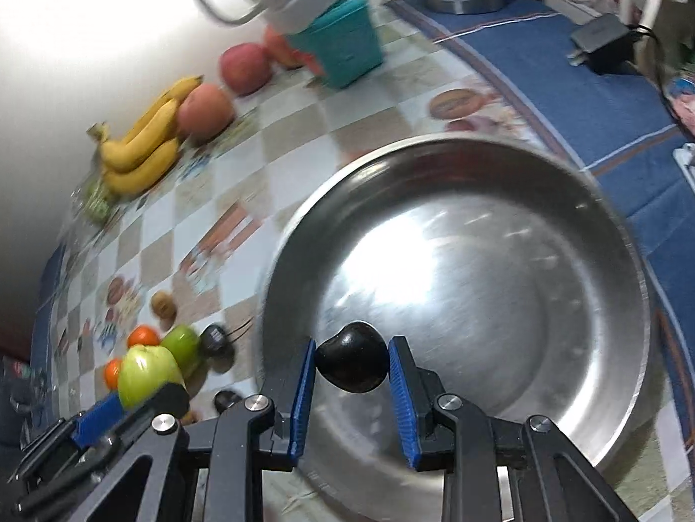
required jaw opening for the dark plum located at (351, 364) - 2.8 centimetres.
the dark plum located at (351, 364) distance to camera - 11.1 centimetres.
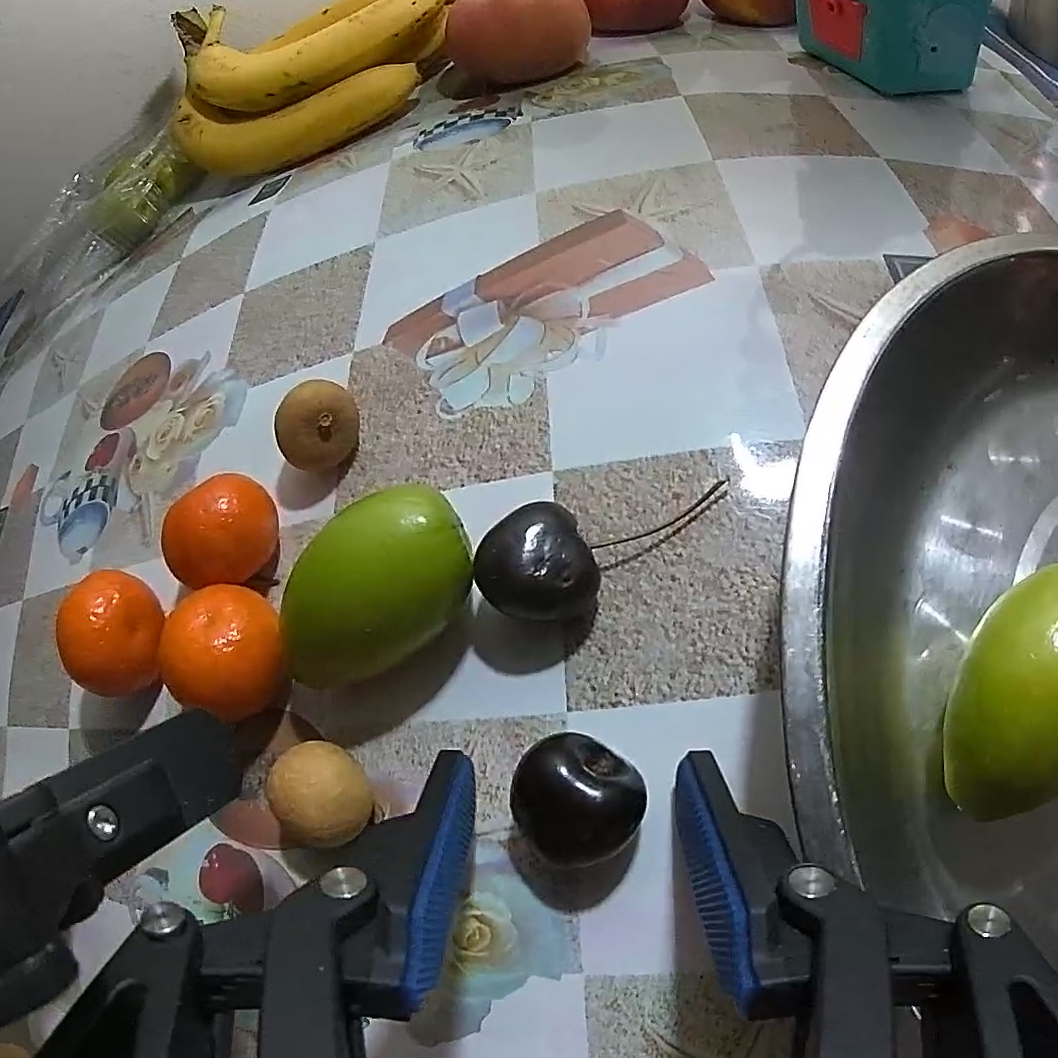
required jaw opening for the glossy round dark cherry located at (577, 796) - 2.8 centimetres.
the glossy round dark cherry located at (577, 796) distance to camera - 11.3 centimetres.
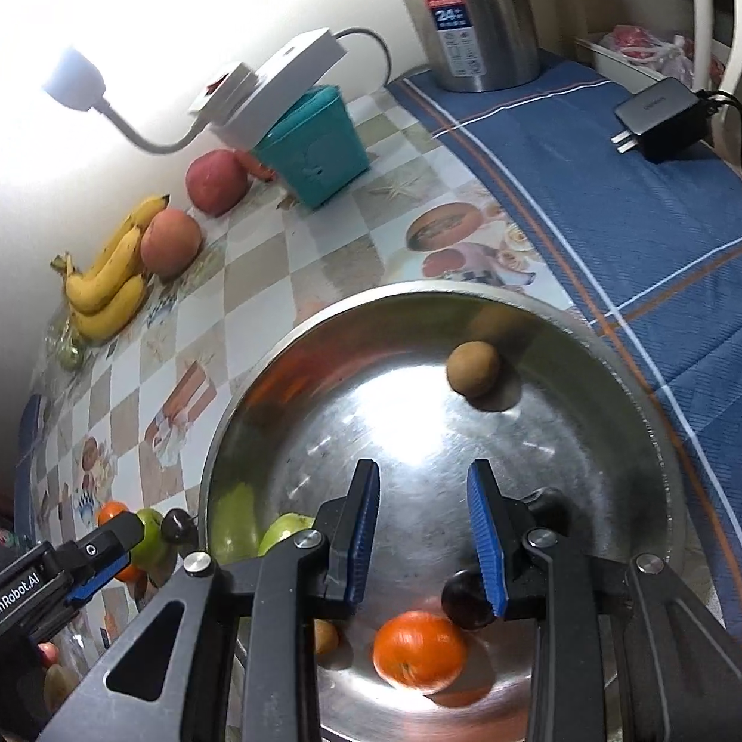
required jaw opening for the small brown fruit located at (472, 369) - 2.7 centimetres.
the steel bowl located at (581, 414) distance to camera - 15.4 centimetres.
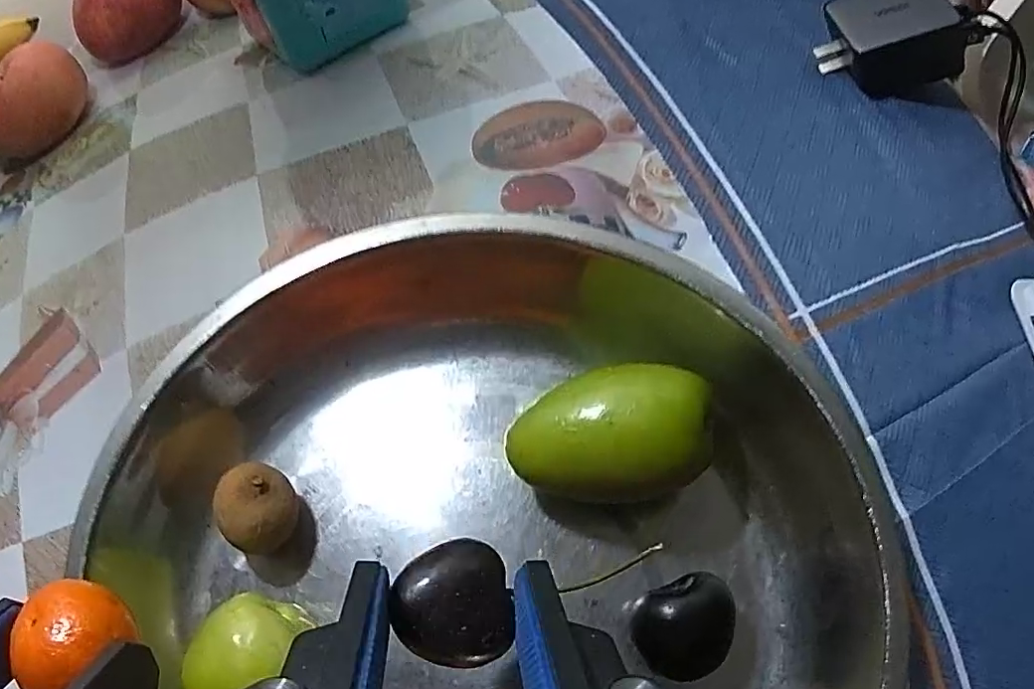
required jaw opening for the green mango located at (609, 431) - 3.6 centimetres.
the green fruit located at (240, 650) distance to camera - 14.0 centimetres.
